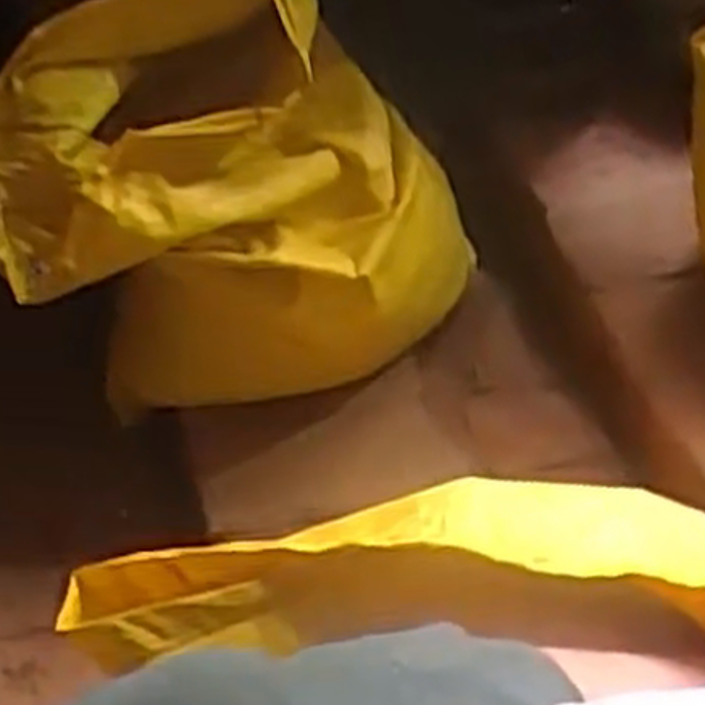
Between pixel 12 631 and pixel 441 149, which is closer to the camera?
pixel 12 631

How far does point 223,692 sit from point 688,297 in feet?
2.587

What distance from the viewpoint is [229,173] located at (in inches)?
39.15

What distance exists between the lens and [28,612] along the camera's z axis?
0.997m

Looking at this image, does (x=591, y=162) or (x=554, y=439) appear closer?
(x=554, y=439)

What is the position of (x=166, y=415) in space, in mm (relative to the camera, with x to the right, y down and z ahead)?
(-163, 55, 1106)

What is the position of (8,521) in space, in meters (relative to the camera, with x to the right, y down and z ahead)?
(-0.310, 0.153, 1.125)

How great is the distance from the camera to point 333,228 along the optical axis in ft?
3.280

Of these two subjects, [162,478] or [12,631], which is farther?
[162,478]

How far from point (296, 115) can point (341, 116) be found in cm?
4.1

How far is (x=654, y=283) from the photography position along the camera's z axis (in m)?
1.143

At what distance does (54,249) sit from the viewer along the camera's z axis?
0.958 m

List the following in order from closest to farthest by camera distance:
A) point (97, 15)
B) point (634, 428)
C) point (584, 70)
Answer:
point (97, 15) → point (634, 428) → point (584, 70)

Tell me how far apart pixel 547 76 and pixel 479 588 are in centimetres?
71.4

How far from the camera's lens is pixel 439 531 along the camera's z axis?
2.149 feet

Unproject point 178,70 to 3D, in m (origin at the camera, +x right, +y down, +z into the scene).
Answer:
(-0.135, -0.219, 0.977)

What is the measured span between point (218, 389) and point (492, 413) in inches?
9.30

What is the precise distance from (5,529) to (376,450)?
34.1cm

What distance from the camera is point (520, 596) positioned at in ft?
2.098

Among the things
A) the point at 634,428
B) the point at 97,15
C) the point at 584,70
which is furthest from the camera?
the point at 584,70

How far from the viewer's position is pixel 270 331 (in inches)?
39.55

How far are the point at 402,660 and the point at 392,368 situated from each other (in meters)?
0.591

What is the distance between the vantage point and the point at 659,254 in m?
1.146
